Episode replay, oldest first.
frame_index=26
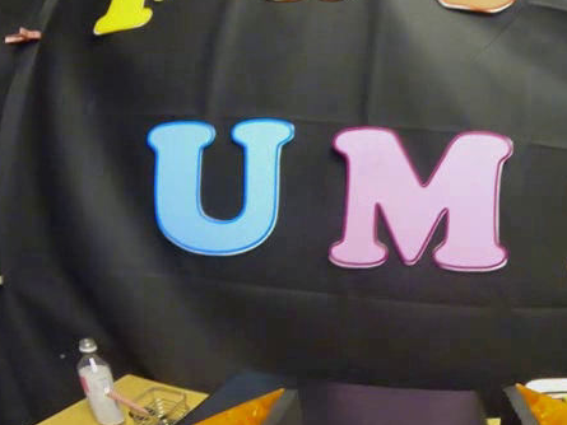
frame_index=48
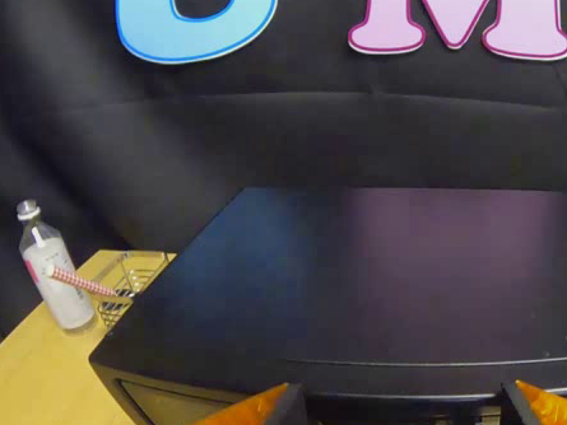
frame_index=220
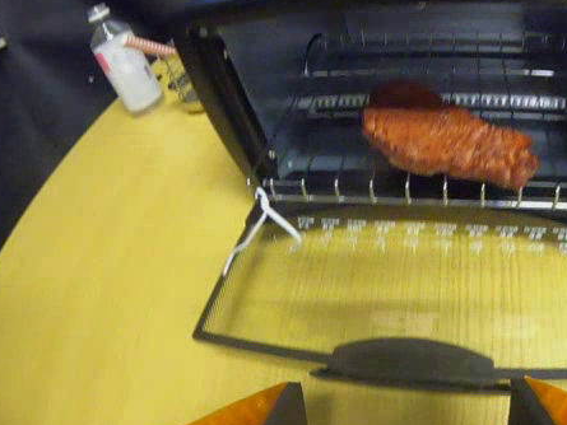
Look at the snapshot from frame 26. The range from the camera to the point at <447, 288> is 745 mm.
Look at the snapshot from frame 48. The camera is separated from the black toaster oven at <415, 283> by 198 mm.
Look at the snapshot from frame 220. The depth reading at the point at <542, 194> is 210 mm.
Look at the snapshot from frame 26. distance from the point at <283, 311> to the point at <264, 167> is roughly 334 mm
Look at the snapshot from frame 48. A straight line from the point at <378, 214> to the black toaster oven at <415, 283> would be 91 mm long.
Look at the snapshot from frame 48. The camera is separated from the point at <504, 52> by 522 mm.
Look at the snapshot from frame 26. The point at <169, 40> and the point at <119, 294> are 668 mm apart.
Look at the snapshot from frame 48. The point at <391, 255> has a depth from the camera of 228 mm.
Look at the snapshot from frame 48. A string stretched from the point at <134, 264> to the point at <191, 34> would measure 424 mm.
